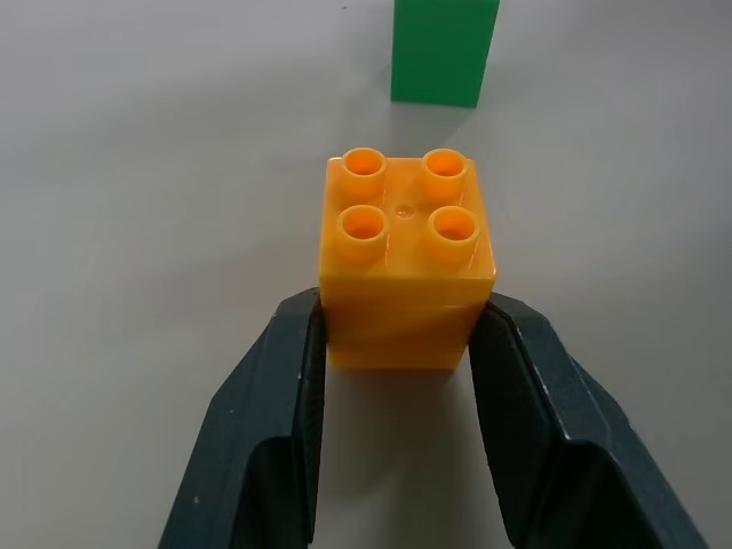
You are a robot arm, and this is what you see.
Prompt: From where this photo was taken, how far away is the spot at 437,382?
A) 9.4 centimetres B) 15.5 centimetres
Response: A

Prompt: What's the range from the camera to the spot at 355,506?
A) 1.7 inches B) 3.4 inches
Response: B

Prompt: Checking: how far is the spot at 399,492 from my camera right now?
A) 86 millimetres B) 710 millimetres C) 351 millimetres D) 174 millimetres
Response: A

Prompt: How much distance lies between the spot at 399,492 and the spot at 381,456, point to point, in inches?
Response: 0.3 inches

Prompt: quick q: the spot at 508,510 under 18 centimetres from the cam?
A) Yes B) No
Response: A

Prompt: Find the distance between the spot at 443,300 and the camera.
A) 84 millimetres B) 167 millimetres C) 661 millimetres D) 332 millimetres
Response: A

